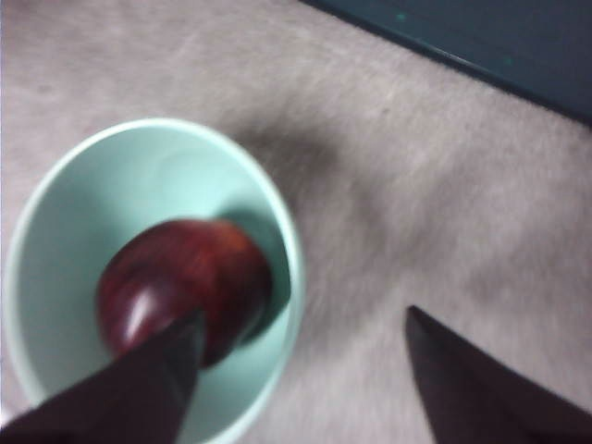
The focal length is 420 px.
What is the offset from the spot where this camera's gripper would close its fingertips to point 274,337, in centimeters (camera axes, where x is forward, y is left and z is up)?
(5.1, 1.3, -1.9)

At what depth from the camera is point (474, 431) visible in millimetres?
82

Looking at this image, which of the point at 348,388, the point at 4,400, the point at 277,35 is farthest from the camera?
the point at 4,400

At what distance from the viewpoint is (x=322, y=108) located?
0.192 metres

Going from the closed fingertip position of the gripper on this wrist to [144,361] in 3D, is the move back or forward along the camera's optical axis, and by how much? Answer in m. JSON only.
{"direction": "back", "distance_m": 0.033}

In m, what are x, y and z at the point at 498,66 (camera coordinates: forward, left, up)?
(0.167, -0.078, 0.062)

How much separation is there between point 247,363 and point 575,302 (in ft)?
0.422

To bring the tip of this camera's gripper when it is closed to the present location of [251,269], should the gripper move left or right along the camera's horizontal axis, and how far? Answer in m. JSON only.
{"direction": "left", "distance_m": 0.022}

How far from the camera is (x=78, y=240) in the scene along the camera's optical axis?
18.9 cm

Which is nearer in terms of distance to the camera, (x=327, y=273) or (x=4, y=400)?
(x=327, y=273)

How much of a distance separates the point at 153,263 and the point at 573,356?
0.157 metres

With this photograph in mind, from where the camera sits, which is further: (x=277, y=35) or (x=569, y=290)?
(x=277, y=35)

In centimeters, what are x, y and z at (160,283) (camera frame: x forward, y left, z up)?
(14.2, 4.9, -2.1)

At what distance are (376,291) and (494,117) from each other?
86 mm

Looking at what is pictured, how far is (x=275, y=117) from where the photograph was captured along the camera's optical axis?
0.652 feet

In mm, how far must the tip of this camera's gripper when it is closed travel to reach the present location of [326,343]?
64

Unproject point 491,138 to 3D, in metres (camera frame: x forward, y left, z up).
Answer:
(0.171, -0.077, 0.034)

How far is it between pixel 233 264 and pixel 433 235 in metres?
0.083

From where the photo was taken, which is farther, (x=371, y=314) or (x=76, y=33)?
(x=76, y=33)

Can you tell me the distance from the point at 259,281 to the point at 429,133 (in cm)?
9.5

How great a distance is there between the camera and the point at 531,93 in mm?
163

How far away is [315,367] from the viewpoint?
0.599ft

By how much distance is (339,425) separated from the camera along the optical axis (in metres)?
0.177

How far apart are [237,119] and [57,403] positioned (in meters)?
0.154

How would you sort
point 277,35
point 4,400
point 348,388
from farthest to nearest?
1. point 4,400
2. point 277,35
3. point 348,388

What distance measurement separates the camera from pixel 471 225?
17.0 centimetres

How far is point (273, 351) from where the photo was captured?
16.4 centimetres
